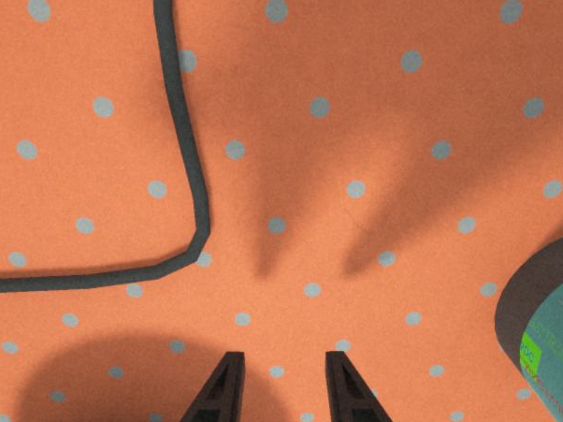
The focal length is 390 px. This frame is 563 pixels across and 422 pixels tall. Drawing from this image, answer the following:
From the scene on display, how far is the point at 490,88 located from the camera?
0.336ft

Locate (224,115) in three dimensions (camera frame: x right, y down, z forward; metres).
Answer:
(-0.015, -0.026, 0.104)

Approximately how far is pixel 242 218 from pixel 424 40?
0.07 meters

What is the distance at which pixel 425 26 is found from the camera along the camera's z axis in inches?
3.80

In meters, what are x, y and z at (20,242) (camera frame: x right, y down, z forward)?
(-0.079, 0.010, 0.118)

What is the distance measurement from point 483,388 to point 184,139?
136mm

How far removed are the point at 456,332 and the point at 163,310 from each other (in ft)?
0.33

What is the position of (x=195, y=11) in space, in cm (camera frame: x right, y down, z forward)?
(-2.1, -4.8, 9.5)

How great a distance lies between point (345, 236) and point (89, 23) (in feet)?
0.29

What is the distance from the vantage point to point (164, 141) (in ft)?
0.35

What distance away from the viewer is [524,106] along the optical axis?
0.10 m

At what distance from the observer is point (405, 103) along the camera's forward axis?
0.10m

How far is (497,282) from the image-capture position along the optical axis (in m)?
0.12

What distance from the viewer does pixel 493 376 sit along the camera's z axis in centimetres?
14.0

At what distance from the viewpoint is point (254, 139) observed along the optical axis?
0.350 feet

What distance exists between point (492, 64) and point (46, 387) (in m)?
0.18

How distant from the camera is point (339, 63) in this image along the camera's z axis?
0.10m

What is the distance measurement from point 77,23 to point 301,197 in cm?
7.2
